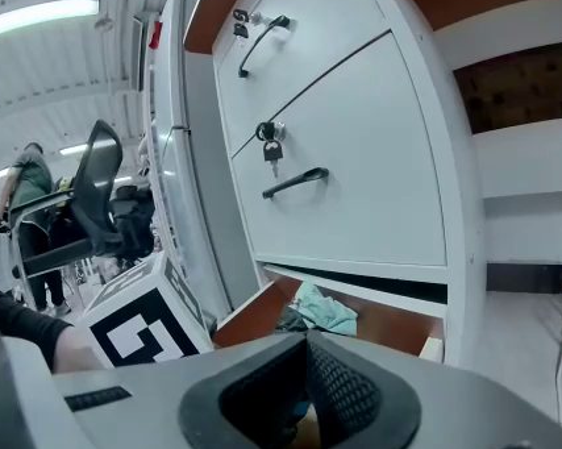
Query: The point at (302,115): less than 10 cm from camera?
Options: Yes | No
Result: No
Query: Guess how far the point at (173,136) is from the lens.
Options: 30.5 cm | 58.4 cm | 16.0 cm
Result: 58.4 cm
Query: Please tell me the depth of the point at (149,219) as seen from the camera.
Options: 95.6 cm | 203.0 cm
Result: 203.0 cm
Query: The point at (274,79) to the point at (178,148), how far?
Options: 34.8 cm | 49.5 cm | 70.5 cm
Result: 49.5 cm
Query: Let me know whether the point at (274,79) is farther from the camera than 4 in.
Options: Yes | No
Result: Yes
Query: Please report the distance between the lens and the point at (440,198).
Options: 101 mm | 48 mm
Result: 101 mm
